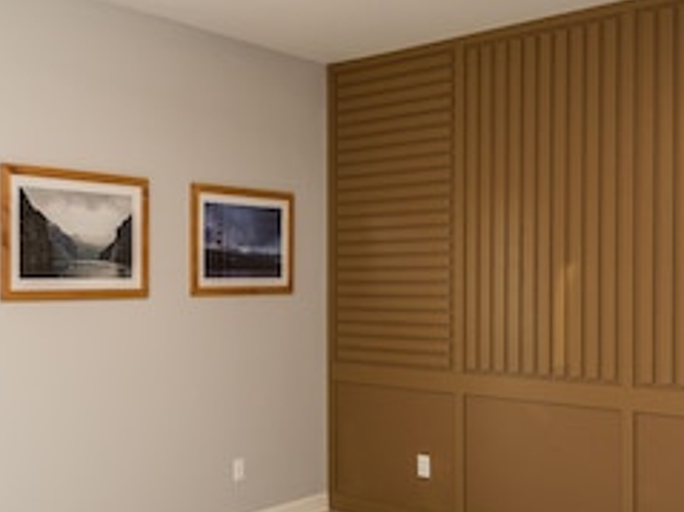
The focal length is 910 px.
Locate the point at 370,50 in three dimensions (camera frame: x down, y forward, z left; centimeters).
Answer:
(-111, 524, -14)

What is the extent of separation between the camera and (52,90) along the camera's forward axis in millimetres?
3998

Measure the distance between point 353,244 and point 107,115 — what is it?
175cm

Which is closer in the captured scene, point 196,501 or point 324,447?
point 196,501

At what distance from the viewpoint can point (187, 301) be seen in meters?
4.60

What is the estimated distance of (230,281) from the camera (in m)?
4.84

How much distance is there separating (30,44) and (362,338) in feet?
8.09

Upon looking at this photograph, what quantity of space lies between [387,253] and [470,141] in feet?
2.53

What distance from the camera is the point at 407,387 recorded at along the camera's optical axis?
5.12 m

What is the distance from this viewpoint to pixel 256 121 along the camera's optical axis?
506 centimetres

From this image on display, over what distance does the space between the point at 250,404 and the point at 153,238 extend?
3.68 feet

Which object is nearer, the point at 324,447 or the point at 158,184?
the point at 158,184

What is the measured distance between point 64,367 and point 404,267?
2.05m

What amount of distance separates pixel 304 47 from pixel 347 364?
181 centimetres

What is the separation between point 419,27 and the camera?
480 cm

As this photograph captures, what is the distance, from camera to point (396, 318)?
5.20 meters

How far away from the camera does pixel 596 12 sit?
4.53 metres

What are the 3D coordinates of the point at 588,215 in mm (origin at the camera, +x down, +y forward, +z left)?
(-173, 4550, -1172)

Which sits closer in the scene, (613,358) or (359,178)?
(613,358)

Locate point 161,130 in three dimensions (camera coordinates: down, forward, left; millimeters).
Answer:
(-602, 4497, 892)

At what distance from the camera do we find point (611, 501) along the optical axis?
4328 mm
